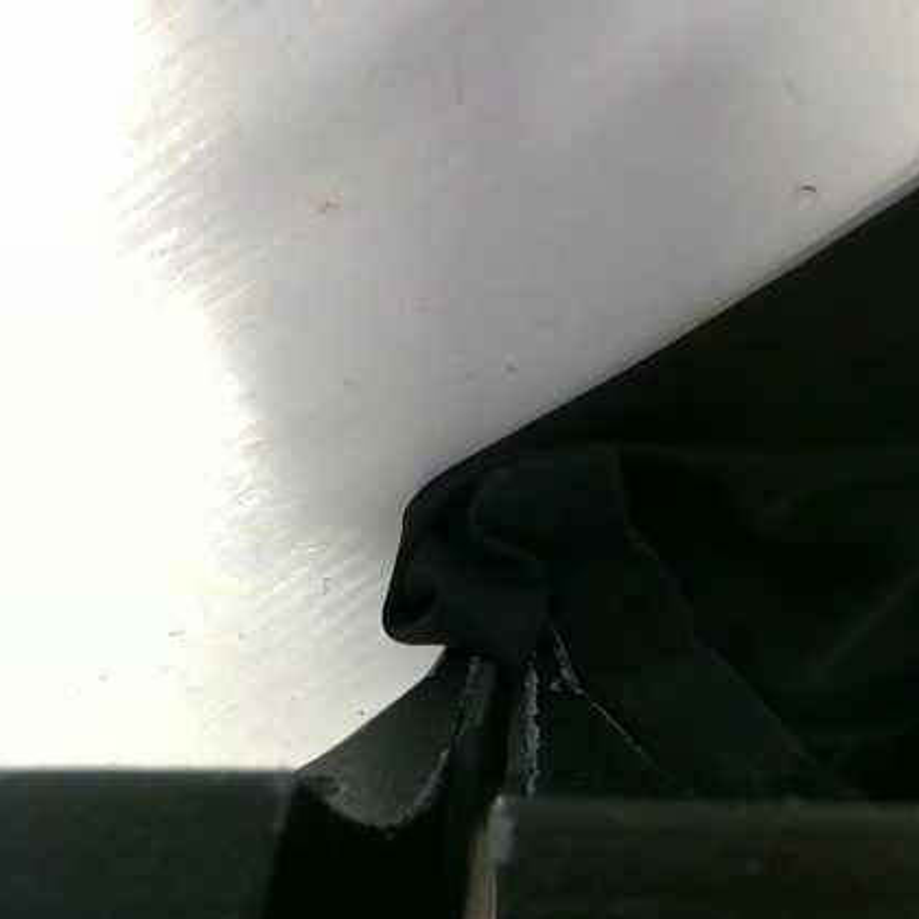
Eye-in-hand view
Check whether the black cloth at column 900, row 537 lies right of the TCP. yes
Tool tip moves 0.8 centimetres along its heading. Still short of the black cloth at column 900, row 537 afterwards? yes
